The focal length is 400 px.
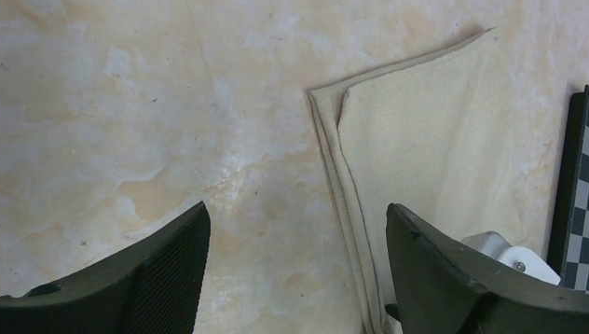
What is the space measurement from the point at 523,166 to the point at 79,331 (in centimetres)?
51.7

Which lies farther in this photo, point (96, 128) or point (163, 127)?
point (163, 127)

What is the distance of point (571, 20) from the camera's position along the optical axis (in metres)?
0.526

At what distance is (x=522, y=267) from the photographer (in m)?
0.209

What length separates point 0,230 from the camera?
203mm

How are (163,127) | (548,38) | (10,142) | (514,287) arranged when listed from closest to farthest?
(514,287) → (10,142) → (163,127) → (548,38)

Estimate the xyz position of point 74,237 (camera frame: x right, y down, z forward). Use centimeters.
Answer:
(-12.1, 3.9, 22.1)

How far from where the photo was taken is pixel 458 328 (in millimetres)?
81

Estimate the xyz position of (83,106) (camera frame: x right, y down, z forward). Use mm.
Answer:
(-115, -33, 220)

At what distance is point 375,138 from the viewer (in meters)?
0.338

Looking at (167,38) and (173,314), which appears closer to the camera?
(173,314)

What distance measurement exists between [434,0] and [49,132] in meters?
0.336

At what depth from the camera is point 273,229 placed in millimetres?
291

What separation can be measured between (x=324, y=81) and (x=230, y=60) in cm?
7.9

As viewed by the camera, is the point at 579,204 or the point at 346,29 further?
the point at 579,204

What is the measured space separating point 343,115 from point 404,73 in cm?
7.9

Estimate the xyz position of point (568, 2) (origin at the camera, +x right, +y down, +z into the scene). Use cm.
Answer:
(36.2, -21.7, 51.9)

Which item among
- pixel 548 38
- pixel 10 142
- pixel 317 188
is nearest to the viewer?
pixel 10 142

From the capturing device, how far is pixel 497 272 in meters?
0.085

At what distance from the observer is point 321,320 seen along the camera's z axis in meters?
0.321

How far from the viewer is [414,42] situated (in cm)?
36.1

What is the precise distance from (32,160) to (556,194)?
0.580 m

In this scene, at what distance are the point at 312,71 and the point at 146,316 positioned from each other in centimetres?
24.2
